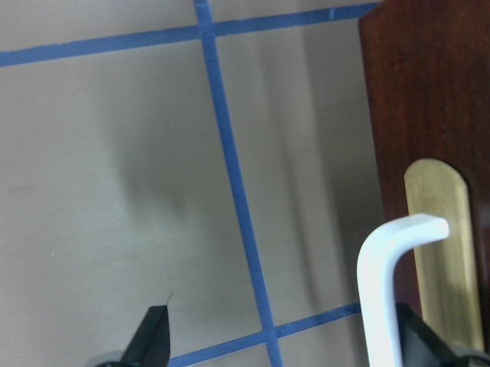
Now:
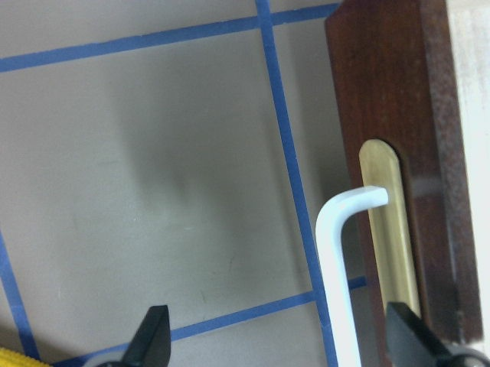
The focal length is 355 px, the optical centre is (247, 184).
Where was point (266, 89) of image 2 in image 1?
[208, 107]
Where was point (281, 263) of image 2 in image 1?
[225, 301]
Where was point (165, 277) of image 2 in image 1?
[90, 320]
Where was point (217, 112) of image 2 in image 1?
[151, 132]
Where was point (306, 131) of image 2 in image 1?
[254, 154]
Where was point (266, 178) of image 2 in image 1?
[208, 206]
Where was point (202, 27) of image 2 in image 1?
[133, 36]
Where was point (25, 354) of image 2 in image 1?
out of view
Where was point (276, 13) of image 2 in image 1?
[220, 23]
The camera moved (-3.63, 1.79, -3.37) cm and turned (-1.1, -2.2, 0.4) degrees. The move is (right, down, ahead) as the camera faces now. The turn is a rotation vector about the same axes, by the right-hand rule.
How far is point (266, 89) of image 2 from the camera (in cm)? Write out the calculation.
Match in image 1: (208, 107)
Lens distortion: small
Without the rotation = (208, 107) rotated by (1.1, 2.2, -0.4) degrees = (221, 100)
Parallax in x = 221 - 266 = -45 px
Pixels from centre = 221 - 247 = -26 px
Depth = (focal length * move right - pixels from centre * move ahead) / parallax = (355 * (-3.63) - (-26) * (-3.37)) / (-45) = (-1288.65 - 87.62) / (-45) = -1376.27 / (-45) = 30.6 cm
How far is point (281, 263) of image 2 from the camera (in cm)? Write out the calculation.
Match in image 1: (225, 301)
Lens distortion: small
Without the rotation = (225, 301) rotated by (1.1, 2.2, -0.4) degrees = (240, 293)
Parallax in x = 240 - 281 = -41 px
Pixels from centre = 240 - 247 = -7 px
Depth = (focal length * move right - pixels from centre * move ahead) / parallax = (355 * (-3.63) - (-7) * (-3.37)) / (-41) = (-1288.65 - 23.59) / (-41) = -1312.24 / (-41) = 32.0 cm
